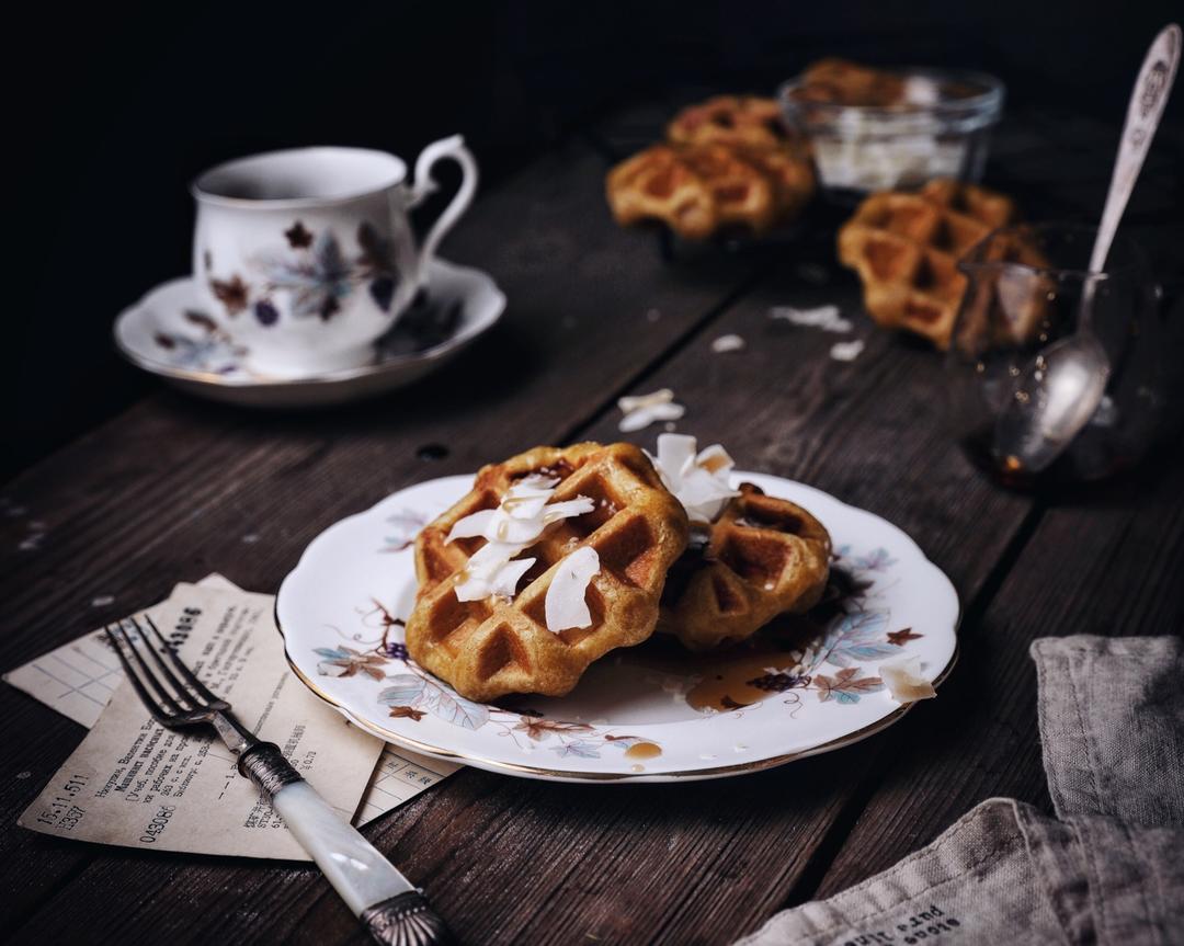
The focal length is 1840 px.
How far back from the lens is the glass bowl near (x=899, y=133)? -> It's 87.2 centimeters away.
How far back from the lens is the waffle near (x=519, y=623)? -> It's 52.4 centimeters away.
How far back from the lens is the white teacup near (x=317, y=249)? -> It's 72.9 centimeters away.
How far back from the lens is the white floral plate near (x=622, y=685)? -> It's 54.4 centimeters away.
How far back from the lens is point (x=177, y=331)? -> It's 79.3 centimeters away.
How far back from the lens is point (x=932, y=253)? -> It's 79.1 centimeters away.
